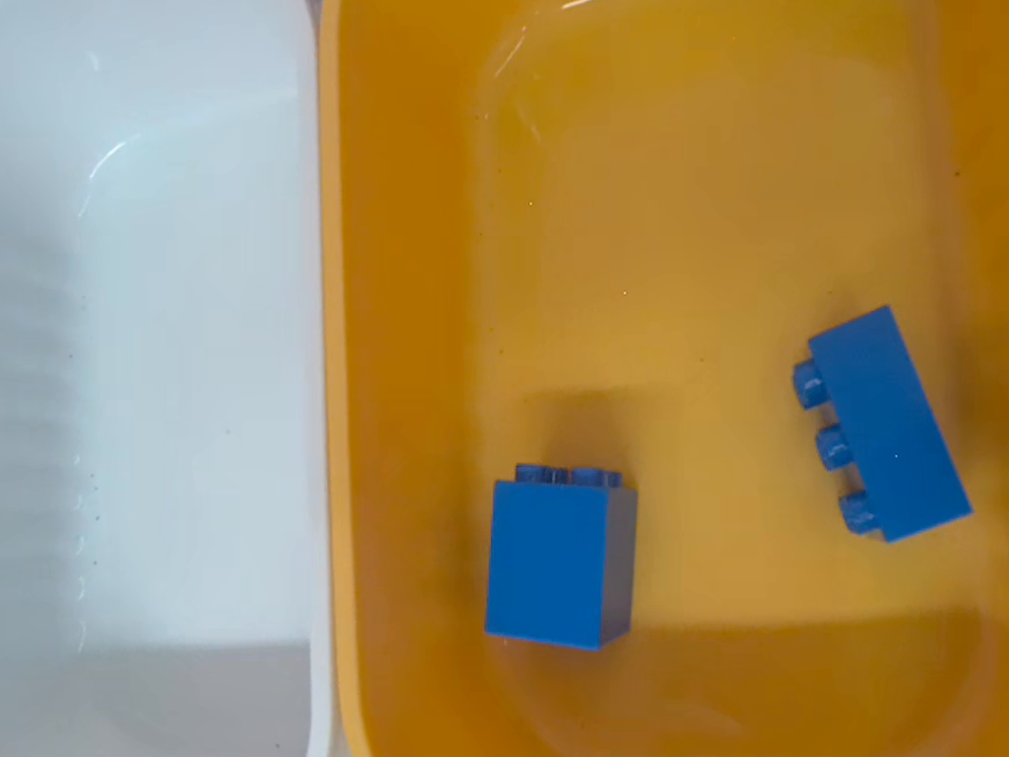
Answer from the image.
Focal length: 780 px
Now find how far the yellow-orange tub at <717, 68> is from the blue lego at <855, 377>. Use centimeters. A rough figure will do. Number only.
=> 10
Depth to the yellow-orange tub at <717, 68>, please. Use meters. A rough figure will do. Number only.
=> 0.22
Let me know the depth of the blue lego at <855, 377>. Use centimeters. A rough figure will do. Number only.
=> 18
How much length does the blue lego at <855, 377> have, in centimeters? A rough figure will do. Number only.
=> 5
